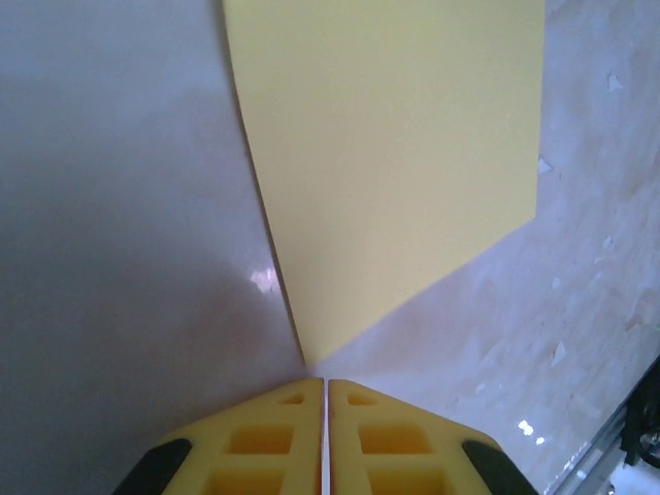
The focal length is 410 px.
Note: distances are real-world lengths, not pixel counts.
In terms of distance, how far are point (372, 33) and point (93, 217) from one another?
63 mm

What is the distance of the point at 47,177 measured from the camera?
0.056m

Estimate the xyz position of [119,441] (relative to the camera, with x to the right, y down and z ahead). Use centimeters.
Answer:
(-3.6, 3.4, 7.1)

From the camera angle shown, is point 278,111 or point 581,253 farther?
point 581,253

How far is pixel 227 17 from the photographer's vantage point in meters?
0.065

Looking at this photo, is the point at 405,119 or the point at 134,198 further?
the point at 405,119

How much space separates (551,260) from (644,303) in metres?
0.149

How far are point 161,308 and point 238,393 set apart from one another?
2.6 cm

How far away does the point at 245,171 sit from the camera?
2.89 inches

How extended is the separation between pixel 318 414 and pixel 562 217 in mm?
129

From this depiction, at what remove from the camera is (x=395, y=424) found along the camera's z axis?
0.071 m

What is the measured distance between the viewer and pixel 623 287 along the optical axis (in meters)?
0.217

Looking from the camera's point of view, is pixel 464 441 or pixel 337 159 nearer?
pixel 464 441

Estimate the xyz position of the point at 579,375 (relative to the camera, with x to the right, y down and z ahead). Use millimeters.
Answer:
(133, 65, 209)

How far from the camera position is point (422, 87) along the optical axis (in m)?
0.094

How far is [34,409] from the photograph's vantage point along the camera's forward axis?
62 mm

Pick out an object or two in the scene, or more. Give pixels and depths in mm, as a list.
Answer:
- paper (392, 155): 93 mm

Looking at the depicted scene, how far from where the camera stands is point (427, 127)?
0.321 ft
